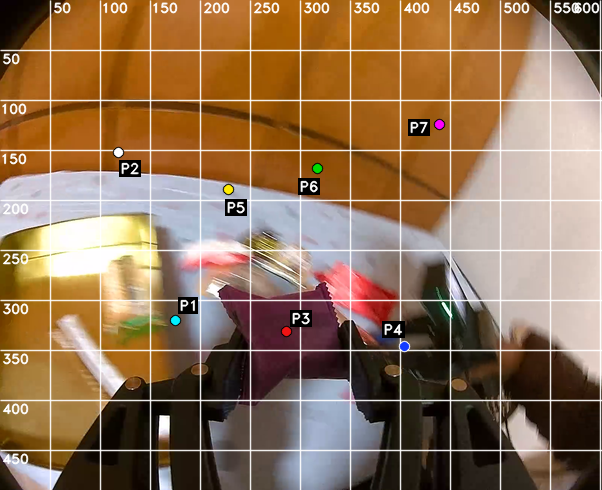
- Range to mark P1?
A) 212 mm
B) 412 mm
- A)
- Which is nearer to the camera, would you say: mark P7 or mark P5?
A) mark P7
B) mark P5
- B)
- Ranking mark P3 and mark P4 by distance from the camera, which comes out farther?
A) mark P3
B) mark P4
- B)
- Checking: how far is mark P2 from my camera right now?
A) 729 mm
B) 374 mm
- B)
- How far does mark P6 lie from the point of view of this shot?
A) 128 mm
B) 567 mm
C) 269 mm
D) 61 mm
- B)
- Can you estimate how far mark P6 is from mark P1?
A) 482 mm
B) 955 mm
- A)
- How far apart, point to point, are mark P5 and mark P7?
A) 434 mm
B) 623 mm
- B)
